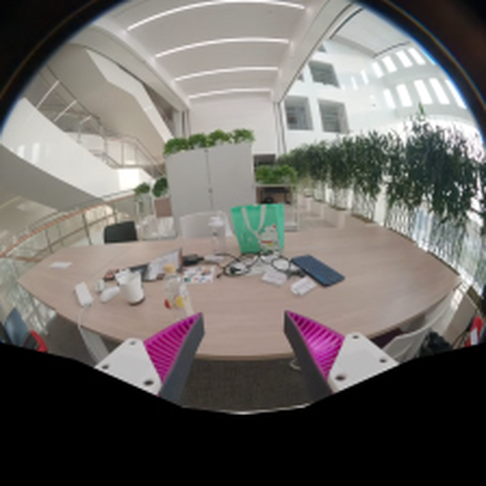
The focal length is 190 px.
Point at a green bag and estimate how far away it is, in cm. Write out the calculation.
Location: (261, 226)
Opposite edges: (235, 228), (283, 228)
Apparent size = 283 - 235 = 48 px
Real size ≈ 25.5 cm
Depth = focal length * real size / apparent size = 190 * 25.5 / 48 = 100.9 cm
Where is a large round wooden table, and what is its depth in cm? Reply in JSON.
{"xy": [239, 304], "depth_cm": 63.2}
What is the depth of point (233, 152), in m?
3.060
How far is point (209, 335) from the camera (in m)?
0.500
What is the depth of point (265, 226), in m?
0.973
